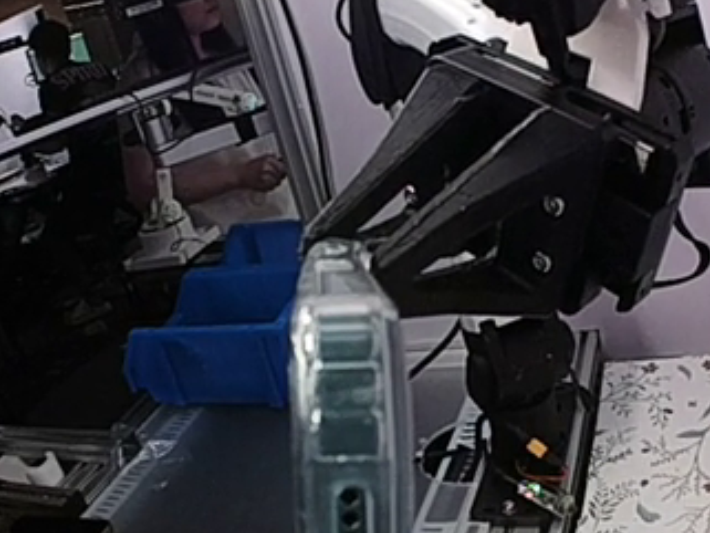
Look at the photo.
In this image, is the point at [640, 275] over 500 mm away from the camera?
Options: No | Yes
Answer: No
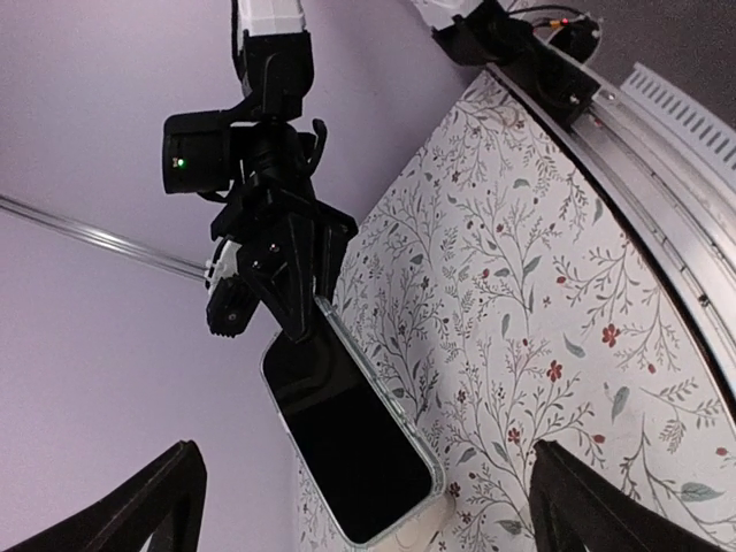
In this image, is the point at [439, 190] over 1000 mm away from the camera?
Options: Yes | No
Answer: No
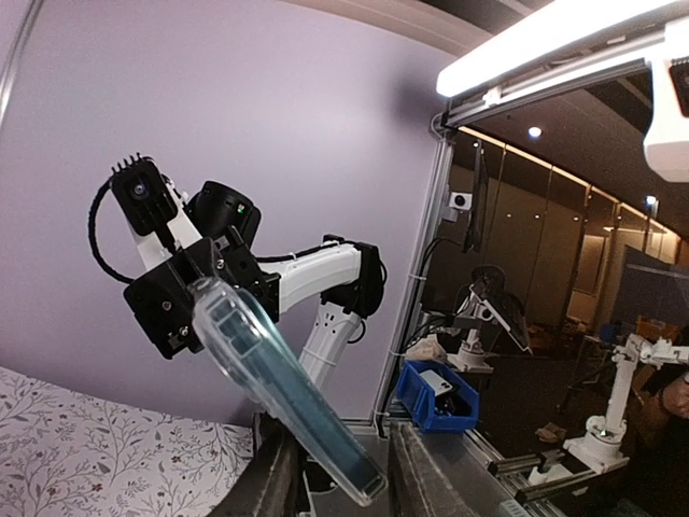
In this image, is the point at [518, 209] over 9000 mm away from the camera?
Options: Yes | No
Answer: No
